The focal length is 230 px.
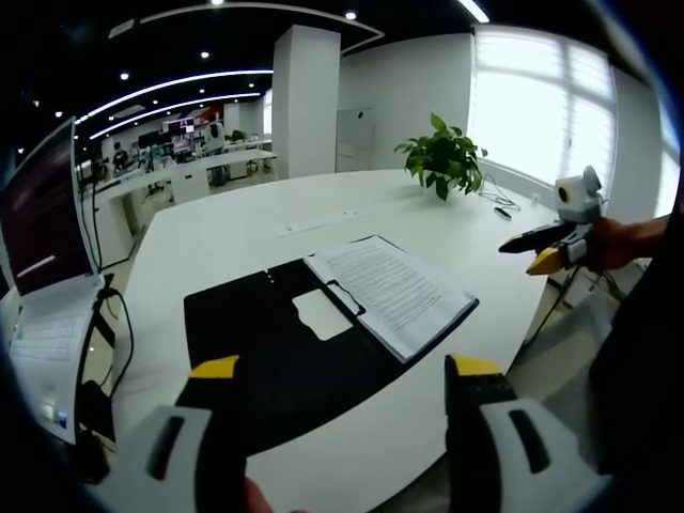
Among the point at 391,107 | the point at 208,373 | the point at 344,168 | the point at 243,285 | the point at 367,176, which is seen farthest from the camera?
the point at 344,168

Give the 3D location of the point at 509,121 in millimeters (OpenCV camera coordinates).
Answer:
(1709, -1402, 1547)

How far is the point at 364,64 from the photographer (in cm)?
256.1

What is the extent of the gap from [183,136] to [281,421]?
5342mm

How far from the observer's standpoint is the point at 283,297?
0.39 m

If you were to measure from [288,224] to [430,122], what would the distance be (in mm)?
2530

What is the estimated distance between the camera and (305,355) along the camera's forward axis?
0.29 metres

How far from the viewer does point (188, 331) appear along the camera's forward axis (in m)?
0.29

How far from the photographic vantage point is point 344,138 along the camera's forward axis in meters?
3.38

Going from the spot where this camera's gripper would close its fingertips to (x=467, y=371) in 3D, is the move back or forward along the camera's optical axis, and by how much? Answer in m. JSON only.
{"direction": "back", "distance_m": 0.036}

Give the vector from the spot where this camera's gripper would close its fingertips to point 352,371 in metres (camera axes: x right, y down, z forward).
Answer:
(0.006, 0.094, 0.156)

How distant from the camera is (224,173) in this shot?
400.9cm

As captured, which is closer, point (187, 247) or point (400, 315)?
point (400, 315)

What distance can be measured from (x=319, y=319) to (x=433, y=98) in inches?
112.91

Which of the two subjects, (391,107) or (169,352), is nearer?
(169,352)

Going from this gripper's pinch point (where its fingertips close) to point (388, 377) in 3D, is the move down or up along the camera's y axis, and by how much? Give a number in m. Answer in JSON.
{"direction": "down", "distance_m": 0.102}

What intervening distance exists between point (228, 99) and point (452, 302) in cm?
801.4

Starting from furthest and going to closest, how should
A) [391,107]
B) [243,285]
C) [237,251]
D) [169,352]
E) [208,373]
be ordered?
1. [391,107]
2. [237,251]
3. [243,285]
4. [169,352]
5. [208,373]

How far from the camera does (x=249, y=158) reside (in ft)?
6.91

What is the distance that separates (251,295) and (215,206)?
0.60m

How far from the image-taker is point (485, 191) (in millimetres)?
1252

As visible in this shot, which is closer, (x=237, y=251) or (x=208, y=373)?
(x=208, y=373)

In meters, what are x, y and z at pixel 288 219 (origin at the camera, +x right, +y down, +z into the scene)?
(-0.175, -0.113, 0.676)

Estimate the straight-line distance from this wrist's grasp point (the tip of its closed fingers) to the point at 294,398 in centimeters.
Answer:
17.7

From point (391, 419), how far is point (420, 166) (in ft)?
2.95

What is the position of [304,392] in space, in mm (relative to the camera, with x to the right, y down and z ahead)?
(-51, 170, 241)

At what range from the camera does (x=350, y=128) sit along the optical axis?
321.0 centimetres
